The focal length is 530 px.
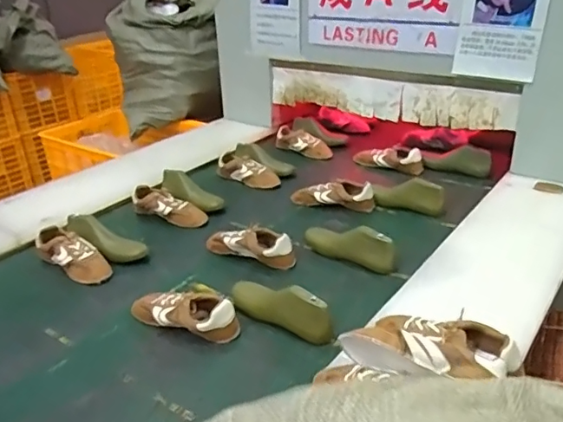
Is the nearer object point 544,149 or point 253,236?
point 253,236

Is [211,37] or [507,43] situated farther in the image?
[211,37]

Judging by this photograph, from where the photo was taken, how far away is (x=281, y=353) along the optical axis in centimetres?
93.3

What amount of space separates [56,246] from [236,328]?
488mm

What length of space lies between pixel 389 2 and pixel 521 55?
1.347 ft

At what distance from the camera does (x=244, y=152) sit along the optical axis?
1.673 metres

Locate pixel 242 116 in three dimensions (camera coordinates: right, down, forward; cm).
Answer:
(-14.3, -34.7, 195.8)

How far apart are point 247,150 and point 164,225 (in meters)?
0.420

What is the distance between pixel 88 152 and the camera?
194.9 cm

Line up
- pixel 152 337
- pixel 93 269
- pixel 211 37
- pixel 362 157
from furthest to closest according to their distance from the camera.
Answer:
pixel 211 37 > pixel 362 157 > pixel 93 269 > pixel 152 337

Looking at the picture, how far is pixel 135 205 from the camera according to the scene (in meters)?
1.439

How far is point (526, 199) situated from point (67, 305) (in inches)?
43.86

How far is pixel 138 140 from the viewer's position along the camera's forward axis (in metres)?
2.111

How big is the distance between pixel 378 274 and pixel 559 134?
26.78 inches

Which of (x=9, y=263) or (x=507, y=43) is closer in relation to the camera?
(x=9, y=263)

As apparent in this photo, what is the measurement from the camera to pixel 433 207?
1.355m

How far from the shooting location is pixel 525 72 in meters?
1.369

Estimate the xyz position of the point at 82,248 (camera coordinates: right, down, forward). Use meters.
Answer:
(-0.441, 0.083, 1.193)

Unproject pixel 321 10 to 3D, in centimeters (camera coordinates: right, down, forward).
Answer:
(12.6, -63.1, 167.3)

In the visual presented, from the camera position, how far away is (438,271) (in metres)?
1.024

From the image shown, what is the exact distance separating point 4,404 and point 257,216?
74.7cm

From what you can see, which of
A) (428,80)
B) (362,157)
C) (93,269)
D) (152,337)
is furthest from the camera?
(362,157)

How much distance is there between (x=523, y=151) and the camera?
145.1cm
